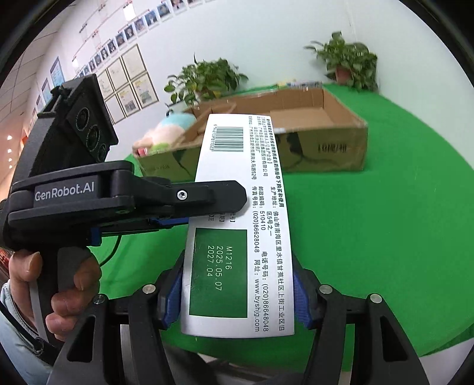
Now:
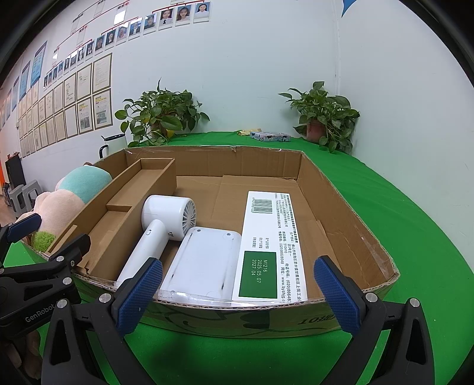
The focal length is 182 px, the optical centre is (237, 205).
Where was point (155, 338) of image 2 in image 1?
hidden
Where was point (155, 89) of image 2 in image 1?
[192, 62]
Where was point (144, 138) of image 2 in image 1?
[195, 103]
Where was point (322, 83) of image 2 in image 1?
[339, 33]
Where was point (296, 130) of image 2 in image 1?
[327, 77]
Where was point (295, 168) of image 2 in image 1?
[320, 99]
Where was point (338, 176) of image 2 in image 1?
[359, 106]
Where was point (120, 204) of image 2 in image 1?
hidden
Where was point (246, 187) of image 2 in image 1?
[287, 114]
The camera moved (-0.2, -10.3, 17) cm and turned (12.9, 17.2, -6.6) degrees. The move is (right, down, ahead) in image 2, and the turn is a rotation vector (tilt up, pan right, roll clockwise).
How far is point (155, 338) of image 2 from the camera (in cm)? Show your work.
Match in image 1: hidden, so can't triangulate
Depth ≈ 12.2 cm
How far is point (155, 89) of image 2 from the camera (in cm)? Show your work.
Match in image 1: (192, 62)
Lens distortion: too large to triangulate
Depth ≈ 101.3 cm
